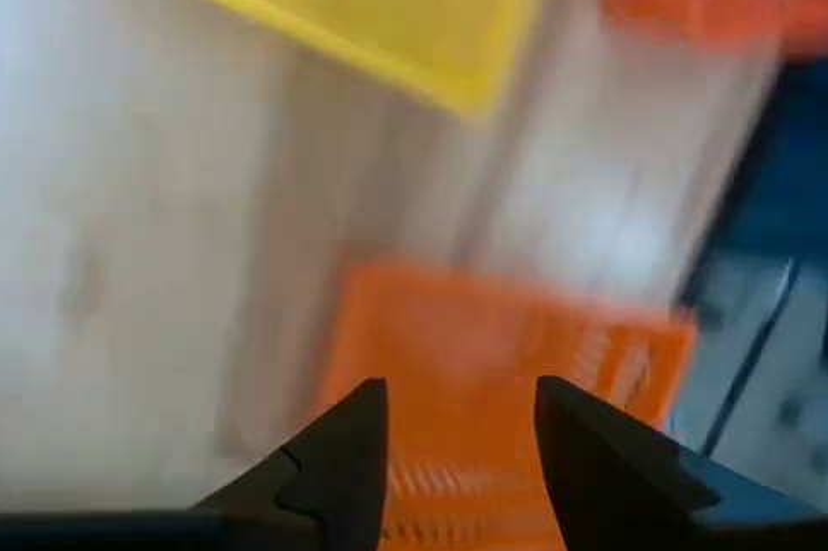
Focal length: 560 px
Input: aim check on the orange basket located at <461, 334>, tolerance 2cm
Answer yes or no.
Output: no
Input: Tell me the sideways distance I'd have to cover to line up with the yellow basket located at <433, 41>.
Output: 0.2cm left
Input: Camera-to-yellow basket located at <433, 41> range?
Output: 20.8cm
Input: Robot, how far up or down in your own frame do you need to shift to line up with the yellow basket located at <433, 41>?
Output: 7.8cm up
